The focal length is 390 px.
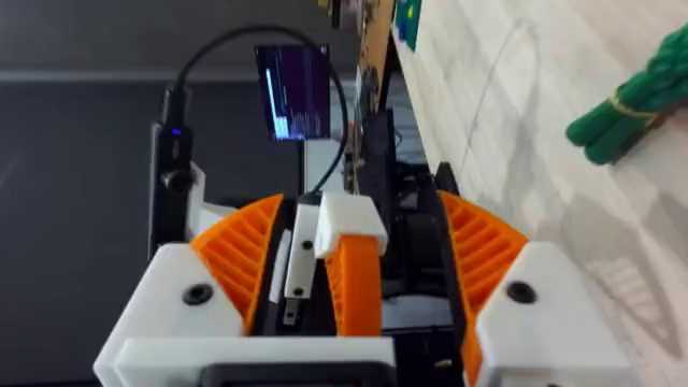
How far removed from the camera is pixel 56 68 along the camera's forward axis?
3.605m

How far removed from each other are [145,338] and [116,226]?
3024 millimetres

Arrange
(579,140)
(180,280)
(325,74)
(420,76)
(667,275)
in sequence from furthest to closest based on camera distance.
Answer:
(325,74) > (420,76) > (579,140) > (667,275) > (180,280)

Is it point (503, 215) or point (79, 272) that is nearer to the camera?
point (503, 215)

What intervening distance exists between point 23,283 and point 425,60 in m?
2.896

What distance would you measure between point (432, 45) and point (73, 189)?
3.162 meters

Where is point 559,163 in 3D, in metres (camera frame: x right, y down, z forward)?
(0.151, -0.017, 0.280)

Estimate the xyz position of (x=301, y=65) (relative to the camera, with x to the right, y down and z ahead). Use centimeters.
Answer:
(-24.6, -64.7, 207.2)

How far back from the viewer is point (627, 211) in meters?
0.221

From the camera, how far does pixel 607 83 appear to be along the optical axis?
23.3 centimetres

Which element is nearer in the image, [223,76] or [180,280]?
[180,280]

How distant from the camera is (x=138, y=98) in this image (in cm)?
356.5

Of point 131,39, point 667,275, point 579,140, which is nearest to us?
point 667,275

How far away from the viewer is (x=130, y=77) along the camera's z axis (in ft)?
12.218

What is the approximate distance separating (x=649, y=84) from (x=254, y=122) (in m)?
3.507

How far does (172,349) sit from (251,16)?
3.668 metres

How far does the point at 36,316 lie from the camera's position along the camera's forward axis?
229.5 cm

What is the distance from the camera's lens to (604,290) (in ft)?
0.784

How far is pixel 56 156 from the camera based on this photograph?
306.0 cm

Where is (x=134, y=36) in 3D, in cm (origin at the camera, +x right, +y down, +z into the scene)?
(-186.2, -132.5, 342.5)

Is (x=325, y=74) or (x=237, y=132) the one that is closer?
(x=325, y=74)

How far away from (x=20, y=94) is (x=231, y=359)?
4.445 m

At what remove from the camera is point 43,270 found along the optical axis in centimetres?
247.7
